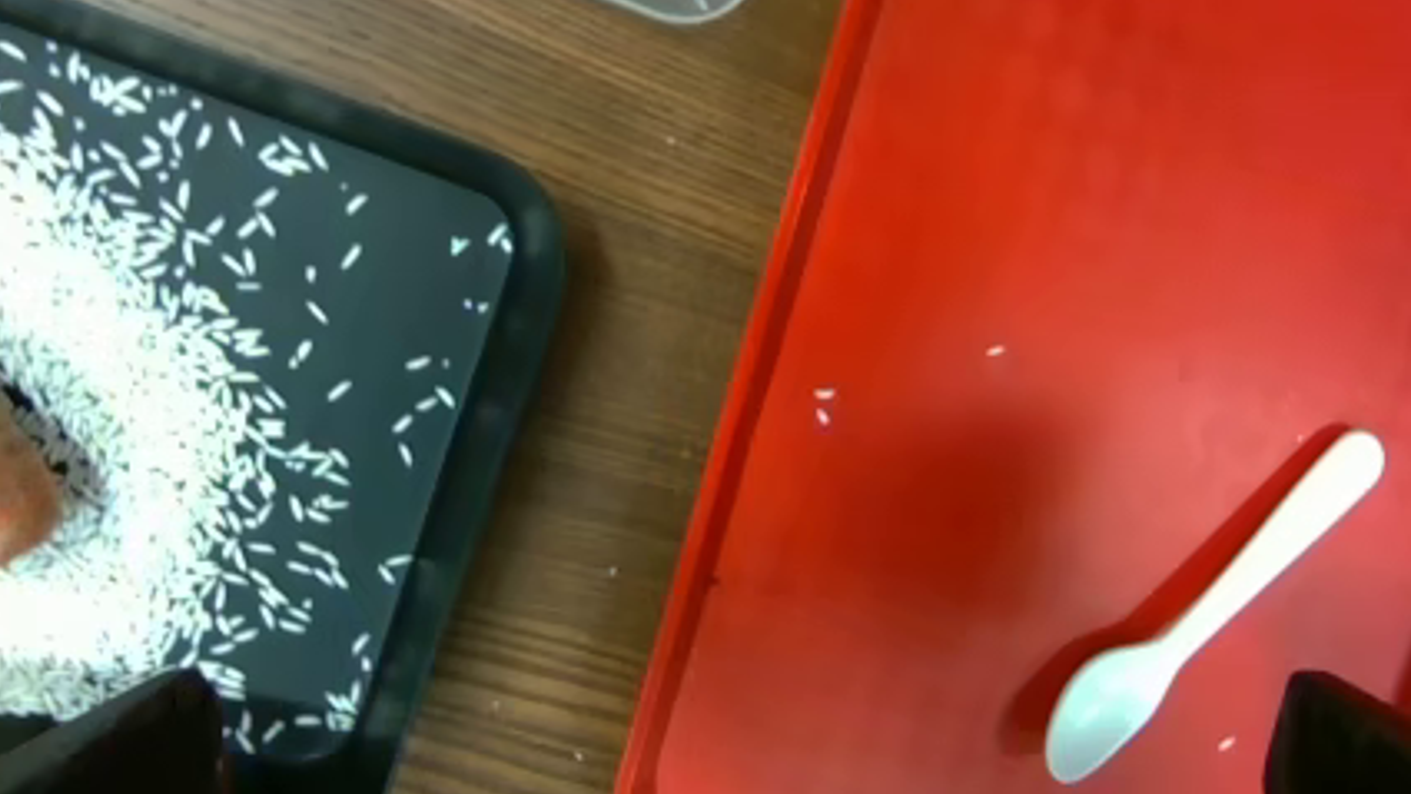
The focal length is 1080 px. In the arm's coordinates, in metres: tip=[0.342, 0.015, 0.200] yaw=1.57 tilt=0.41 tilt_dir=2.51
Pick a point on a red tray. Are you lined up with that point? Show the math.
Red tray: at (1273, 41)
Where the gripper would land: (561, 369)
Error right in the picture ≈ 0.223 m
Error up in the picture ≈ 0.100 m
Picture right, in the arm's axes = (cos(yaw), sin(yaw)) = (cos(1.57), sin(1.57)) = (0.001, 1.000)
Picture up, in the arm's axes = (-sin(yaw), cos(yaw)) = (-1.000, 0.001)
Move = error right × picture right + error up × picture up = 0.223 × (0.001, 1.000) + 0.100 × (-1.000, 0.001) = (-0.100, 0.223) m
Goal = tip + move = (0.342, 0.015) + (-0.100, 0.223) = (0.242, 0.238) m
Length of the move = √((-0.100)² + 0.223²) = 0.244 m
Lined up (within 0.02 m)? 0.244 ≥ 0.02, so no
